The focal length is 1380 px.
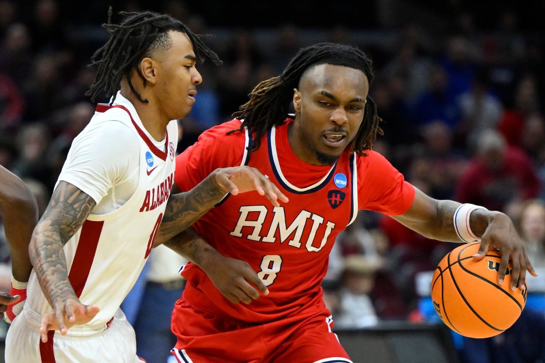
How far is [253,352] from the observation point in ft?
21.0

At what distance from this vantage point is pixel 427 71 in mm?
19516

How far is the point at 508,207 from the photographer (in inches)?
559

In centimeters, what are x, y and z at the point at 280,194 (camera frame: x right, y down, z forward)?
(3, 5, 553)

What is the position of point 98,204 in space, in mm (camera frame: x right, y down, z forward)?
(-661, 89, 5254)

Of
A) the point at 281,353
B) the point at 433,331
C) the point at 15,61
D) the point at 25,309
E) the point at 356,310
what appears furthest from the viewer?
the point at 15,61

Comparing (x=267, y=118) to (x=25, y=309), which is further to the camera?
(x=267, y=118)

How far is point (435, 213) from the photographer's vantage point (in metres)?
7.21

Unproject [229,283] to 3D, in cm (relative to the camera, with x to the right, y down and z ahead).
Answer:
(-19, 45, 609)

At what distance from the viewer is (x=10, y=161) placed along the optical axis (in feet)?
46.3

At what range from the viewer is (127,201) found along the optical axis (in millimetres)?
5328

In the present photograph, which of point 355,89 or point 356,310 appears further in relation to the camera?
point 356,310

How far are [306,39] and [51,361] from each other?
50.4 ft

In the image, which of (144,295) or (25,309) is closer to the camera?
(25,309)

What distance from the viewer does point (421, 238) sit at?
14656 mm

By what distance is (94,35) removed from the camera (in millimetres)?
19172

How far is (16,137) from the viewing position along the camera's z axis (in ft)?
49.1

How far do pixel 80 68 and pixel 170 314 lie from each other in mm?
6919

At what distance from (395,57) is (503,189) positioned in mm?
5292

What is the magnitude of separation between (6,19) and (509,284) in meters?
11.7

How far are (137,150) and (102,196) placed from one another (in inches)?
14.1

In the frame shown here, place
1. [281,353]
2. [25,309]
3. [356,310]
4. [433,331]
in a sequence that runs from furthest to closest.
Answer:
[356,310] → [433,331] → [281,353] → [25,309]

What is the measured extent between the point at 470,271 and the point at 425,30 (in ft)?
52.7
